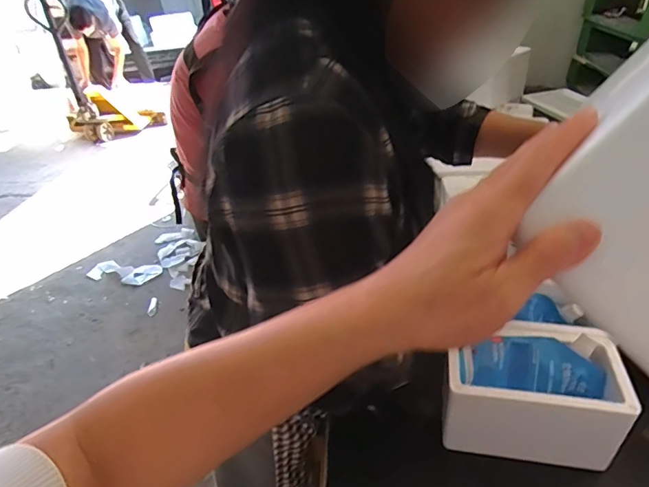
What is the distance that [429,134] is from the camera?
759mm

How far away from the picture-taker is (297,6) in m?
0.410

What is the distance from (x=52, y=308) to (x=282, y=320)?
229.3 centimetres

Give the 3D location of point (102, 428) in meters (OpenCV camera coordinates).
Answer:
(-0.133, 0.111, 0.266)

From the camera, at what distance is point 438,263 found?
0.707 ft

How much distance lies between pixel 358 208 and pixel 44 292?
235.7 centimetres

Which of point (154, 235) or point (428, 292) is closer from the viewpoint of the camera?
point (428, 292)

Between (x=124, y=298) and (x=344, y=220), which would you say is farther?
(x=124, y=298)

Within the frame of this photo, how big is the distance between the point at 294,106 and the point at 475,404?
1.443ft

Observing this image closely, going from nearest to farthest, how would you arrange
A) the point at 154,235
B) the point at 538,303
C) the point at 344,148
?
the point at 344,148
the point at 538,303
the point at 154,235

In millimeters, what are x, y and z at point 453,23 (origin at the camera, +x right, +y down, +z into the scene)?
(114, -194, 385)

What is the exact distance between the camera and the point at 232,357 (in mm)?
265

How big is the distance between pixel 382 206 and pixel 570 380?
1.319 ft

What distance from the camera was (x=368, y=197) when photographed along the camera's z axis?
15.16 inches

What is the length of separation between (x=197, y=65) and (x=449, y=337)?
103.6cm

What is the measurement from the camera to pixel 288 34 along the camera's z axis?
403mm

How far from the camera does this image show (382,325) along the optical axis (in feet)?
0.749

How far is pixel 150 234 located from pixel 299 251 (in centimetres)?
241.3

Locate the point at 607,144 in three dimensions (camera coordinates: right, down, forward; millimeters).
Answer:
(137, -48, 207)

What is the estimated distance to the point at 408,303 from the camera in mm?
221

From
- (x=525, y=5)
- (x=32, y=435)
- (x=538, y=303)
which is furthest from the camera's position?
(x=538, y=303)

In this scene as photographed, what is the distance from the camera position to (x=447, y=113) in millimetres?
745

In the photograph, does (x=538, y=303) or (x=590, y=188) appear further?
(x=538, y=303)
